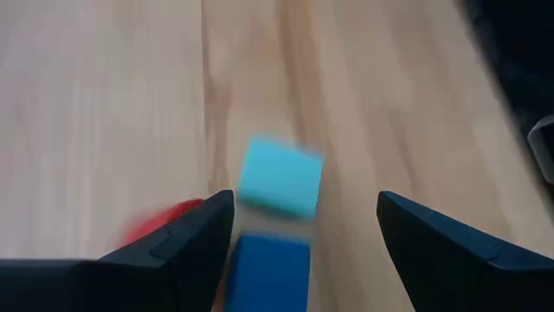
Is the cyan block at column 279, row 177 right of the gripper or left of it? left
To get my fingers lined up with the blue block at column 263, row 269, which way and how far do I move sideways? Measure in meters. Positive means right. -0.016
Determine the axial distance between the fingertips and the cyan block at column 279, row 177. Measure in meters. 0.012
